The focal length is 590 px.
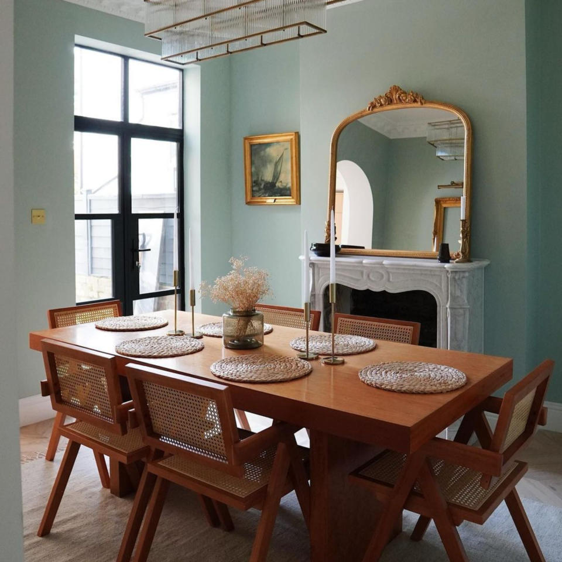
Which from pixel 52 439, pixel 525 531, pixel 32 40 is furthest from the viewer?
pixel 32 40

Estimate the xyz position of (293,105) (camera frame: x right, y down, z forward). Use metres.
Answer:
(0.10, -1.50, 5.03)

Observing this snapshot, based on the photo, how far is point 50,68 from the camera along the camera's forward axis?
4074 mm

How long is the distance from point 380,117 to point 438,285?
1.29 metres

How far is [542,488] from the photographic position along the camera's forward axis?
308cm

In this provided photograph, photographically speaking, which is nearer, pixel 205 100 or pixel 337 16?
pixel 337 16

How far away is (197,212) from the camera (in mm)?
5312

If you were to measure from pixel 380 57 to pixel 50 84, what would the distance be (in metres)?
2.31

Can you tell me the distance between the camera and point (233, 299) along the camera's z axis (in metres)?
2.65

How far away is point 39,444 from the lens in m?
3.67

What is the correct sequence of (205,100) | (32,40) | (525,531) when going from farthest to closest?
(205,100) > (32,40) > (525,531)

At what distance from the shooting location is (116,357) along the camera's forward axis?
2547 millimetres

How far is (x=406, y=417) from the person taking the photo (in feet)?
5.80

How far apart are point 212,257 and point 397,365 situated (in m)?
3.36

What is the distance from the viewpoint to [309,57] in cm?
452

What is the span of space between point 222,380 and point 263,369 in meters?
0.18

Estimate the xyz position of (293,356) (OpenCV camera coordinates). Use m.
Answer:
(0.05, 0.33, 2.54)

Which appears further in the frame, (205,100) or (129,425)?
(205,100)

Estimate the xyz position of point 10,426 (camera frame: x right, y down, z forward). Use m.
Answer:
(-0.36, 0.19, 0.78)

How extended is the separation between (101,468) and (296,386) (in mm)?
1456

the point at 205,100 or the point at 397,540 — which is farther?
the point at 205,100

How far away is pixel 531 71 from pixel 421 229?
118 centimetres

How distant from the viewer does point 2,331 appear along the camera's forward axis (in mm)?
764
